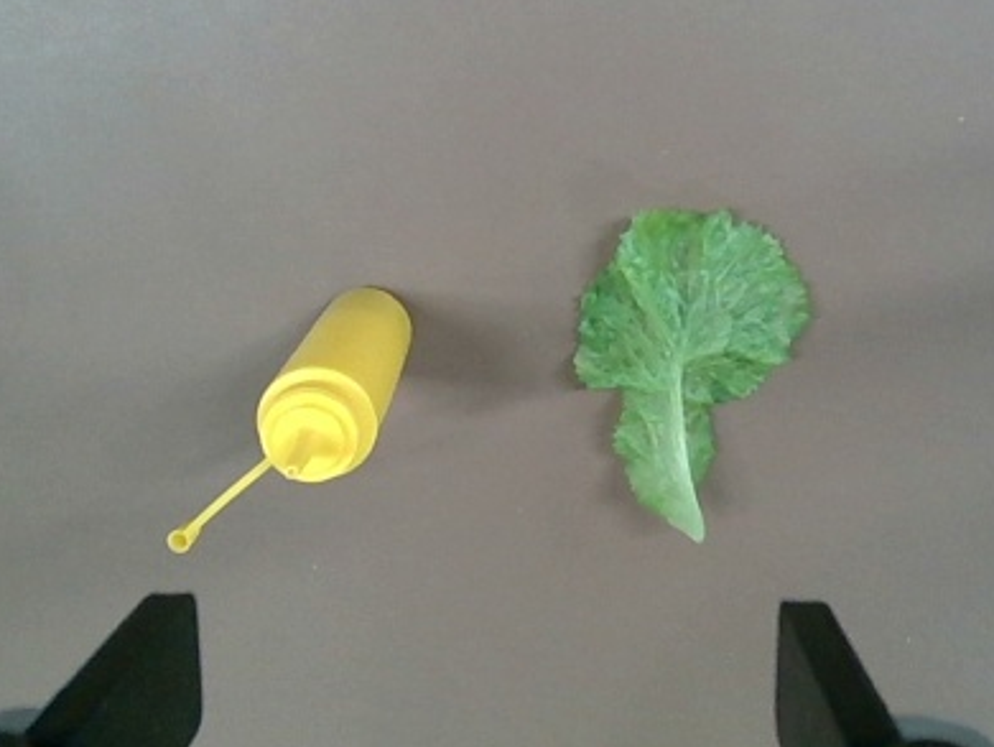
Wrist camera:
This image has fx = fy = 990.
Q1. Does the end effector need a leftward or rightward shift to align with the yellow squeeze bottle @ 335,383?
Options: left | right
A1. left

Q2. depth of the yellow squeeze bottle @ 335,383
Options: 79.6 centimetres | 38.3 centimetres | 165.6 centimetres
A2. 38.3 centimetres

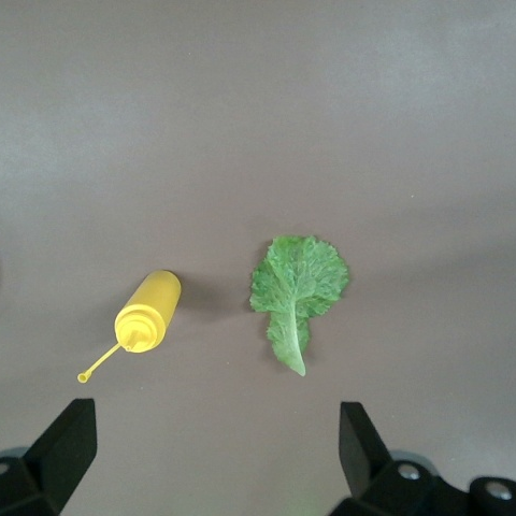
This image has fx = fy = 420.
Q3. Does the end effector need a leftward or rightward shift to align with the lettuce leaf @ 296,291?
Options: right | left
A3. right

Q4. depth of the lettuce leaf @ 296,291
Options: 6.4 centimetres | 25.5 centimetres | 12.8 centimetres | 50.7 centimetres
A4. 50.7 centimetres

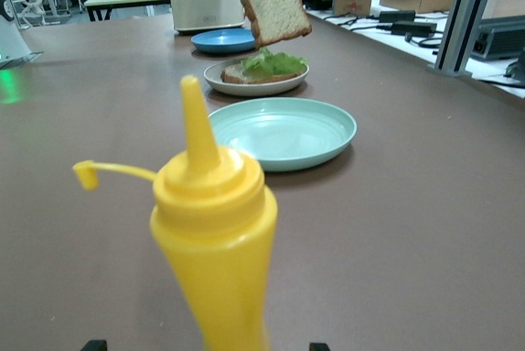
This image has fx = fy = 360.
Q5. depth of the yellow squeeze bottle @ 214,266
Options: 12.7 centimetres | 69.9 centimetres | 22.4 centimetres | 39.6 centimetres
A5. 12.7 centimetres

